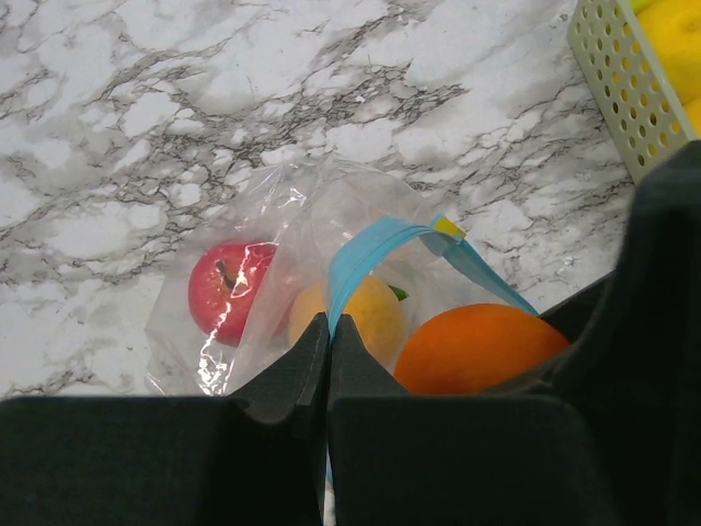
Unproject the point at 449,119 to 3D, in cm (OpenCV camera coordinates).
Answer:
(8.0, -12.4, 35.7)

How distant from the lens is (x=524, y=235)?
1.077 ft

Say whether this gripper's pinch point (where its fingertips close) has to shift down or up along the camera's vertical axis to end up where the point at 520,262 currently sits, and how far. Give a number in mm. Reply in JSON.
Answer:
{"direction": "up", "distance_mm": 23}

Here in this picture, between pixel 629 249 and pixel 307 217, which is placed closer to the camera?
pixel 629 249

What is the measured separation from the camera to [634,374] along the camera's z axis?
6.1cm

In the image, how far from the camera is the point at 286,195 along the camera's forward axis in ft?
1.194

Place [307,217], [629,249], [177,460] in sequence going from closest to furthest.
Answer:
[177,460] → [629,249] → [307,217]

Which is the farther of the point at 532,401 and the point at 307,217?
the point at 307,217

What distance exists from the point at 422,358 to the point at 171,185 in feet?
1.037

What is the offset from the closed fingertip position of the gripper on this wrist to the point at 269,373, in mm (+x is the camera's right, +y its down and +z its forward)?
(-11, 3, -58)

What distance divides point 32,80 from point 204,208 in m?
0.249

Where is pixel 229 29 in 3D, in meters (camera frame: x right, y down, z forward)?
(-0.120, -0.230, 0.410)

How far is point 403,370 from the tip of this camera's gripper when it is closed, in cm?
3.2

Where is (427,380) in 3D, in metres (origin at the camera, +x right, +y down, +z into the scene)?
(0.025, 0.038, 0.144)

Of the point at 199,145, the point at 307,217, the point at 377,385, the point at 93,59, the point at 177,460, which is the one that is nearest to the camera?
the point at 177,460

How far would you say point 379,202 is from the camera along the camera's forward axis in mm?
347

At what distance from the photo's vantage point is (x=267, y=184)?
36.9 centimetres

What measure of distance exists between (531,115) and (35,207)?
0.452 m

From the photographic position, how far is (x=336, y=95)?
37.7 cm

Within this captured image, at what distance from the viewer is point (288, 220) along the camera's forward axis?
359mm

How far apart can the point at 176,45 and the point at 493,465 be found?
0.485 meters

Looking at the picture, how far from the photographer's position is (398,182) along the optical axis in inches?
13.84

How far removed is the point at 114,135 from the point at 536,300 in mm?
401

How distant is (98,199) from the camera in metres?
0.390

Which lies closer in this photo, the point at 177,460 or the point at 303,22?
the point at 177,460

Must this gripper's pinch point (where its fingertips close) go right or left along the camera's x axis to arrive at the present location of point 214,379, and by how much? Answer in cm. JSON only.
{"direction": "left", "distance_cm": 10.4}

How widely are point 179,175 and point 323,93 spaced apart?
0.149 metres
